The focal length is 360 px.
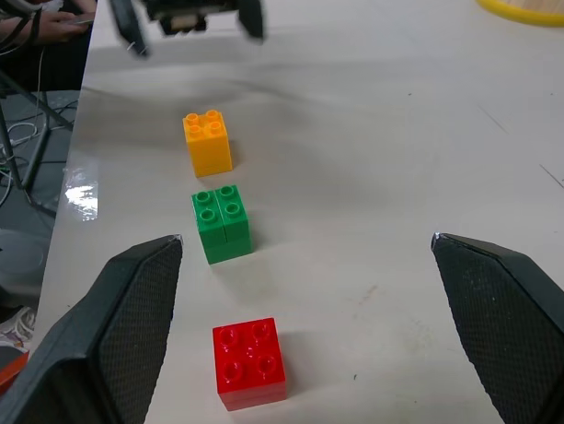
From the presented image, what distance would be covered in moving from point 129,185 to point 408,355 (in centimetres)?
23.1

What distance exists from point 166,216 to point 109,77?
0.737 feet

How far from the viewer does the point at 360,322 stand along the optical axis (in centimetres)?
21.1

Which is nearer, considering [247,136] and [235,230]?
[235,230]

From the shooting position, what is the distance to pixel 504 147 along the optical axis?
31.2 centimetres

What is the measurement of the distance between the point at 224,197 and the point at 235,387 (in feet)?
0.363

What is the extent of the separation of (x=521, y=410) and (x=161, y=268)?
0.253 ft

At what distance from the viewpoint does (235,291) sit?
22.5 cm

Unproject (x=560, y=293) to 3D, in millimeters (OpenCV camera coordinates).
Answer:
(51, 15, 67)

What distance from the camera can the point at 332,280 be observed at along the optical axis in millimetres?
229

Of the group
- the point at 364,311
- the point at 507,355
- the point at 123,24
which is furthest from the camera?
the point at 123,24

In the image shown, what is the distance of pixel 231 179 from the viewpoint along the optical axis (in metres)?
0.289

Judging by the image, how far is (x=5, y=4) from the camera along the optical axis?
31.9 centimetres

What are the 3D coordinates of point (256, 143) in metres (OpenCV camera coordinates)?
(-0.023, -0.060, 0.316)

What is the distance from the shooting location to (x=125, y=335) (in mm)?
64

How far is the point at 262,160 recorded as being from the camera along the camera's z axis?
0.991 feet

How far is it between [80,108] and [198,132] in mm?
177

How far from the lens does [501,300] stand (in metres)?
0.073

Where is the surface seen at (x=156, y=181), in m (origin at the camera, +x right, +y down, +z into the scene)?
(-0.100, -0.025, 0.288)

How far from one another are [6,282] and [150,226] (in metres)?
0.235

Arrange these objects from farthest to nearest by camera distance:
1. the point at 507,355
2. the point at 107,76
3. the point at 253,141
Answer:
the point at 107,76
the point at 253,141
the point at 507,355

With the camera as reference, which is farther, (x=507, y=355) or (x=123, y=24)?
(x=123, y=24)

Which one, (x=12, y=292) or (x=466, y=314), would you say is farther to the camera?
(x=12, y=292)
